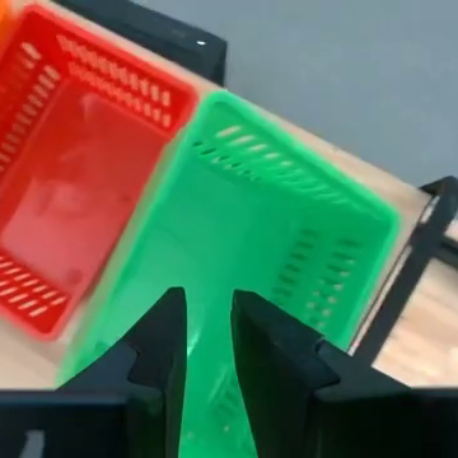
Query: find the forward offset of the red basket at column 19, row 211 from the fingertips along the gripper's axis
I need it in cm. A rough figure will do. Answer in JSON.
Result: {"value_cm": 17}
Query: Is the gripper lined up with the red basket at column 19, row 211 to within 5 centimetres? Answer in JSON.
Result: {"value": false}
